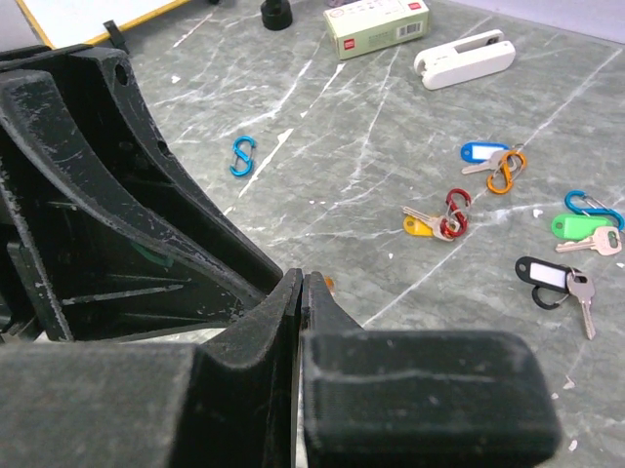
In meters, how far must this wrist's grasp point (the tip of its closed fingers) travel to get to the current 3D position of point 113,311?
0.081

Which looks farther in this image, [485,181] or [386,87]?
[386,87]

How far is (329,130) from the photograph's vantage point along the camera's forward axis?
0.418 meters

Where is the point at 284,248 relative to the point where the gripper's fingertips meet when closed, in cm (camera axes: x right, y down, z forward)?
(-3.0, -0.1, 20.8)

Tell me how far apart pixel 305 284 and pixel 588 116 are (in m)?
0.412

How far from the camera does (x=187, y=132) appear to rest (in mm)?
437

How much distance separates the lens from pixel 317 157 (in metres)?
0.402

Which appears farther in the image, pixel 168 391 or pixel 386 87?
pixel 386 87

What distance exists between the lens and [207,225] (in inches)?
6.84

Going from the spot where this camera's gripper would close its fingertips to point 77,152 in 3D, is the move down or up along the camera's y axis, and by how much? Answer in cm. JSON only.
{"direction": "up", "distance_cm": 4.2}

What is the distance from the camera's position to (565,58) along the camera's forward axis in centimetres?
43.5

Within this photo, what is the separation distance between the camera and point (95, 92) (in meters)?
0.144

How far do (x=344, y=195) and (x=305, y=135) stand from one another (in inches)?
3.55

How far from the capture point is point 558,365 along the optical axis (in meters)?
0.289

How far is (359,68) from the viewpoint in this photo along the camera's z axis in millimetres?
457

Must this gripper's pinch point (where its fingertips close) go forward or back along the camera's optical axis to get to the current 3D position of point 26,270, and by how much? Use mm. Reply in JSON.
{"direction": "back", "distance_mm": 25}

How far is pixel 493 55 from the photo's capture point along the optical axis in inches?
16.18

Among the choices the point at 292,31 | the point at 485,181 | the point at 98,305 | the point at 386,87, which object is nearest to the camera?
the point at 98,305

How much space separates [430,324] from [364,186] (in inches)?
5.71

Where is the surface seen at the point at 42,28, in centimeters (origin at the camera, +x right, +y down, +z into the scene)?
(-34.8, -25.5, 47.8)

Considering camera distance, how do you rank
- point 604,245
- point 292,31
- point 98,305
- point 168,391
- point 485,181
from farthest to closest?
point 292,31 → point 485,181 → point 604,245 → point 98,305 → point 168,391

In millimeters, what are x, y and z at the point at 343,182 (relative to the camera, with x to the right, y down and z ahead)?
(23, -48, 384)

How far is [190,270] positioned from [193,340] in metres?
0.208

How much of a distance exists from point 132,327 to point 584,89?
0.484 meters

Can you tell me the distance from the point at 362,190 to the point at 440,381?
13.87 inches

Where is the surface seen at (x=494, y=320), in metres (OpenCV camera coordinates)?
(0.142, 0.072, 0.309)
